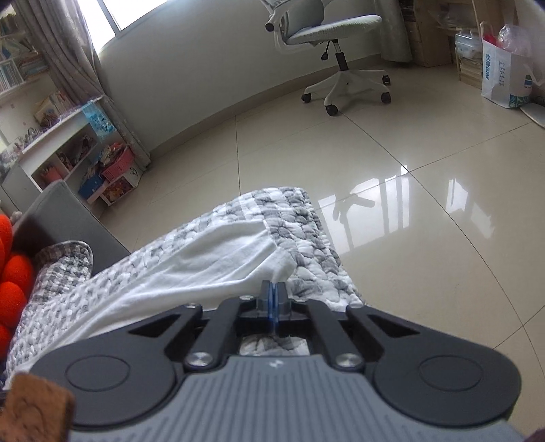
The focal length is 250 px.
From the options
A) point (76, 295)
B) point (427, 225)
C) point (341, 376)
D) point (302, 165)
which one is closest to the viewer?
point (341, 376)

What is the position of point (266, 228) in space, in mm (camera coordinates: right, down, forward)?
(-6, 2, 221)

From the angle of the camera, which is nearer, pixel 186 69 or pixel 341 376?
pixel 341 376

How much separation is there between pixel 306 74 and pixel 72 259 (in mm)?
1873

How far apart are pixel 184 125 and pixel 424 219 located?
180.1 centimetres

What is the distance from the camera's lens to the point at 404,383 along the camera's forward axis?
45 mm

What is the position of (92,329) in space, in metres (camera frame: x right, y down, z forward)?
(-0.194, 0.111, 0.204)

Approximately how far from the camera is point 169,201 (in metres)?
1.28

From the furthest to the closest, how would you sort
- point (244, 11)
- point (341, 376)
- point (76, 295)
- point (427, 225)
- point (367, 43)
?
point (367, 43) > point (244, 11) > point (427, 225) > point (76, 295) > point (341, 376)

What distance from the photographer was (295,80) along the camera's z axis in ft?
5.52

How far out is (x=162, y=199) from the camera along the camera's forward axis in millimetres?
1337

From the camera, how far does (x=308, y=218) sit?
25.6cm

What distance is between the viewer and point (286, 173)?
3.297 feet

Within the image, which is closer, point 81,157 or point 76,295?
point 76,295

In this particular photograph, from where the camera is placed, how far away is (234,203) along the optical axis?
11.34 inches

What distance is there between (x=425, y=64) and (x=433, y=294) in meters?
1.71

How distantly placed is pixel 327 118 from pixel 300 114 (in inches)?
8.56

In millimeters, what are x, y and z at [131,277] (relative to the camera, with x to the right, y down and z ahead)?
(-158, 58, 247)

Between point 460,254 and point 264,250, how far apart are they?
0.58 meters

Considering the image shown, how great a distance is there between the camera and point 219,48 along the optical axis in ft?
4.76

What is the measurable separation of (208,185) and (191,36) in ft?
3.85

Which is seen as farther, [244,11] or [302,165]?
[244,11]

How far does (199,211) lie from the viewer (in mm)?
1081
